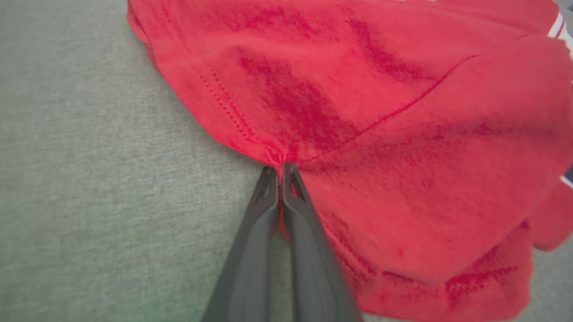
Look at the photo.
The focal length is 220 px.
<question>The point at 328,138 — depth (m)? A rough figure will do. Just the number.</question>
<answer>0.11</answer>
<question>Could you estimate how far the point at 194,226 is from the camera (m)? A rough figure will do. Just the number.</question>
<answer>0.09</answer>
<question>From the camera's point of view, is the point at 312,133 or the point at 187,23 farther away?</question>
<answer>point at 187,23</answer>
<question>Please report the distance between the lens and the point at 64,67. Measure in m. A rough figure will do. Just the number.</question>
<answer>0.11</answer>
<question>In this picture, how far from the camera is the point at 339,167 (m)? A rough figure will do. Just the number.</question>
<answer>0.10</answer>
